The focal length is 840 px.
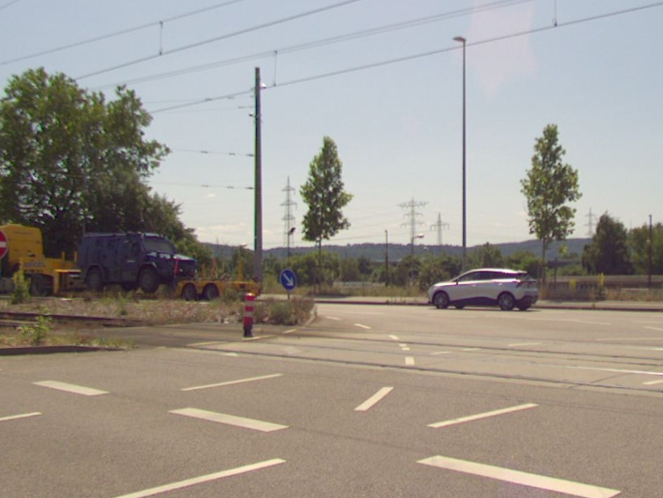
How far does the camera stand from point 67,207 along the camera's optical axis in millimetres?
59347

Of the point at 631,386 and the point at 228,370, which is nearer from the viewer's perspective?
the point at 631,386

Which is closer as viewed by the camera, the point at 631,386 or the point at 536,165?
the point at 631,386

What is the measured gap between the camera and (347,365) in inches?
464

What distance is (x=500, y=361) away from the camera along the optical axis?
40.0ft

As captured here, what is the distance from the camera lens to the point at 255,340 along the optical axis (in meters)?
16.9

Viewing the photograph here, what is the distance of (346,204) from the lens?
45.5 metres

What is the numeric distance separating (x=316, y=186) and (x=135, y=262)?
1038 cm

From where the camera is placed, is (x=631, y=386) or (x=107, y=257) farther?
(x=107, y=257)

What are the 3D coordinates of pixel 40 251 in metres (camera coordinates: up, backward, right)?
(-0.11, -47.76, -15.86)

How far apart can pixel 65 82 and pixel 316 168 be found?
2265cm

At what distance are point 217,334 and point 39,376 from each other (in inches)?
308

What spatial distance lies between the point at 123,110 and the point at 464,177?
28.7 m

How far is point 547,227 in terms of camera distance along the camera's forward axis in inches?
1511

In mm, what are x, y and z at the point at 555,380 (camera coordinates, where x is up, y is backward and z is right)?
(-1517, -9743, 2666)

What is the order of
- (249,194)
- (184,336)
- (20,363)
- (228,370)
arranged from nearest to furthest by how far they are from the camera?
1. (228,370)
2. (20,363)
3. (184,336)
4. (249,194)

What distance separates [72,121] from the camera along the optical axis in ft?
186

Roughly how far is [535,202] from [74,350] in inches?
1115

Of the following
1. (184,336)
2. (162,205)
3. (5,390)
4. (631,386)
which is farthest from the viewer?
(162,205)

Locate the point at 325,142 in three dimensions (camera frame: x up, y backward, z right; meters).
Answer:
(5.59, -45.31, -0.27)

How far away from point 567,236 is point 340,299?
1200 centimetres

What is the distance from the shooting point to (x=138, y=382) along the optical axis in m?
10.6

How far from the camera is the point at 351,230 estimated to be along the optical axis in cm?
4456
